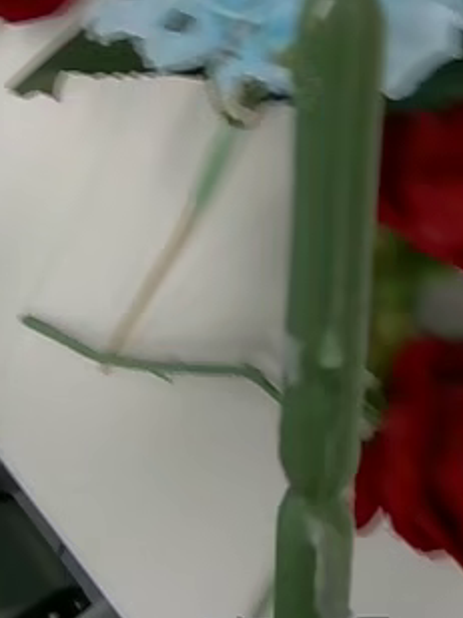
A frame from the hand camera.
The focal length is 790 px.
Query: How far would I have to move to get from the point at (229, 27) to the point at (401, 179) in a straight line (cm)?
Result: 7.5
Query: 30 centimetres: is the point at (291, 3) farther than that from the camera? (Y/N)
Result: N
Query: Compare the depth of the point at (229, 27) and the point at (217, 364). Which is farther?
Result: point at (217, 364)
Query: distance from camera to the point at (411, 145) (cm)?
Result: 24.6
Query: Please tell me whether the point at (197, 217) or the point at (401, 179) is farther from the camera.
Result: point at (197, 217)
